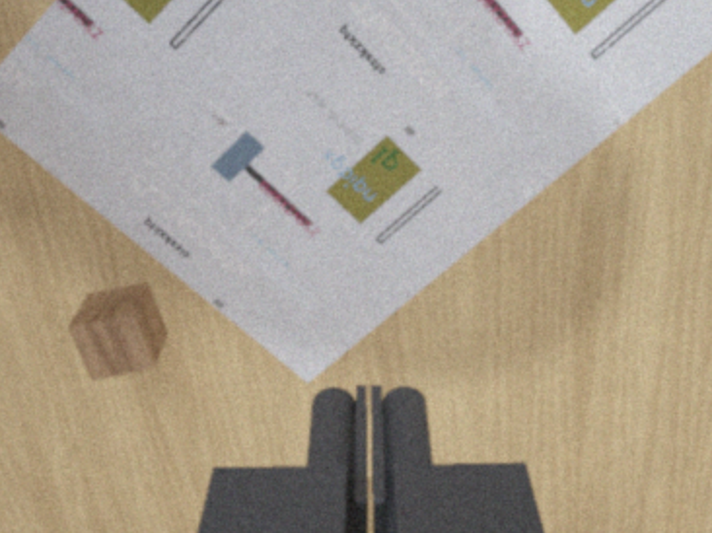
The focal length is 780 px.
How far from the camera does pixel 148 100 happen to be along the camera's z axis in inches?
13.57

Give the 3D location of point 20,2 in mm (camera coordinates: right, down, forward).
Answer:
(-140, -110, 325)

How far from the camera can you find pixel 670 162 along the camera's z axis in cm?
36.2

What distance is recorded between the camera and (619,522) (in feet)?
1.534

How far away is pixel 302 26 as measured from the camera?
0.331 meters

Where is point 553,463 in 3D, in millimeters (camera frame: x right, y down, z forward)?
(113, 113, 446)

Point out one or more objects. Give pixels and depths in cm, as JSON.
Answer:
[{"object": "cube", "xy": [119, 331], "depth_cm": 36.4}]

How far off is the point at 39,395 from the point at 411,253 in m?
0.211

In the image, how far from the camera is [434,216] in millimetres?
373

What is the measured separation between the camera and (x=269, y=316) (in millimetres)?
397

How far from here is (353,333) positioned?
1.321ft

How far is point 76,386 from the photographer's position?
415mm

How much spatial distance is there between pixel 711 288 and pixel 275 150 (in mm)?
231
